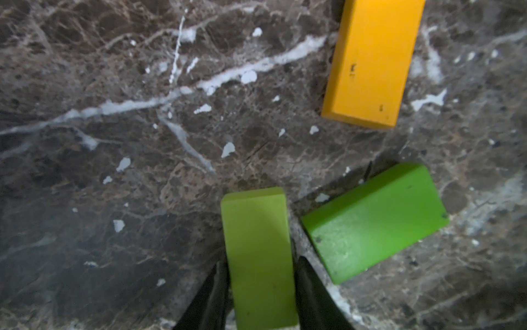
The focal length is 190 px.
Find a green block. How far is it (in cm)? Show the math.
Location: (392, 211)
Opposite edges: (317, 251), (434, 187)
Size in the image = √((434 - 317)² + (251 - 187)²) = 133 px
Physical size ≈ 5.9 cm
Distance from the camera = focal length × physical size / size in the image = 190 × 5.9 / 133 = 8.4 cm
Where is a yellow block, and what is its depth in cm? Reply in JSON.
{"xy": [379, 24], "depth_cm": 7.8}
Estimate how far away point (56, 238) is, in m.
0.098
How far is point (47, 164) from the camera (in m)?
0.095
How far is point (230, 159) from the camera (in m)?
0.096
